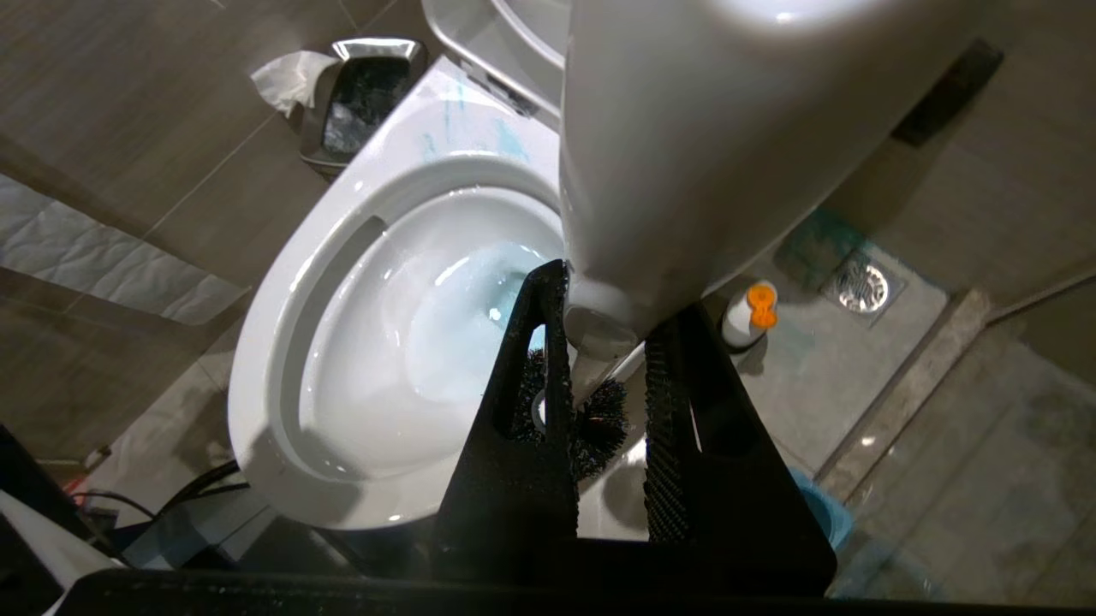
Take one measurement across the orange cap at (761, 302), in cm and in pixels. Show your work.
Real size ~ 5.3 cm
Endpoints: (760, 284), (763, 328)
Size in the image = sqrt((763 - 760)**2 + (328 - 284)**2) = 44 px
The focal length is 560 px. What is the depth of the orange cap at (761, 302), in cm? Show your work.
Distance from the camera = focal length * real size / size in the image = 560 * 5.3 / 44 = 67.5 cm
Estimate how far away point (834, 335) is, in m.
0.878
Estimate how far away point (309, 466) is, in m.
0.553
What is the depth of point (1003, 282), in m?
0.744
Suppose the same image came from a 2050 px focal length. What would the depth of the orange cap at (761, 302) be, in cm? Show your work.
Distance from the camera = focal length * real size / size in the image = 2050 * 5.3 / 44 = 246.9 cm
